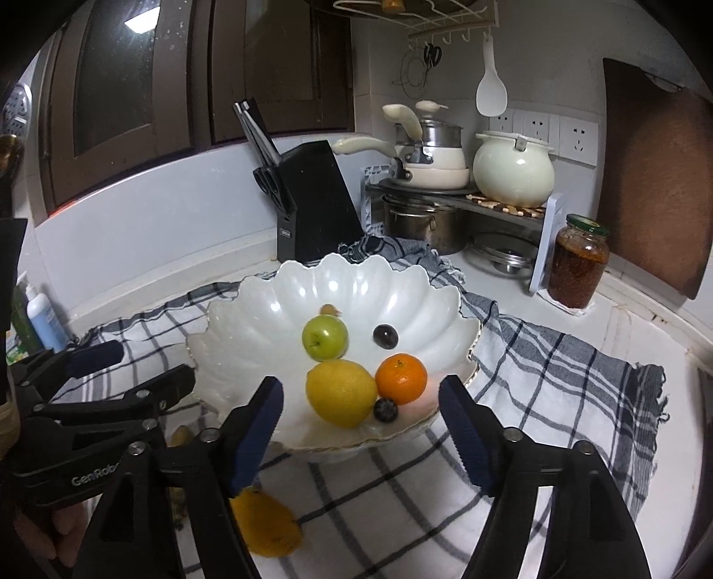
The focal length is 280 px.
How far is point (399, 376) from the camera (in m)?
0.23
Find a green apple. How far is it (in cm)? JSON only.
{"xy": [325, 338], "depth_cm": 27.3}
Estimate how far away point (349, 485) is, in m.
0.18
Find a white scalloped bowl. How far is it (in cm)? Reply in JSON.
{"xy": [251, 340], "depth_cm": 30.8}
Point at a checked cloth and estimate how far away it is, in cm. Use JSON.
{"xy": [395, 511], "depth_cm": 16.3}
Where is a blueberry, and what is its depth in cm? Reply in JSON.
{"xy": [384, 409], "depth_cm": 21.8}
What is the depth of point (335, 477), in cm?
19.1
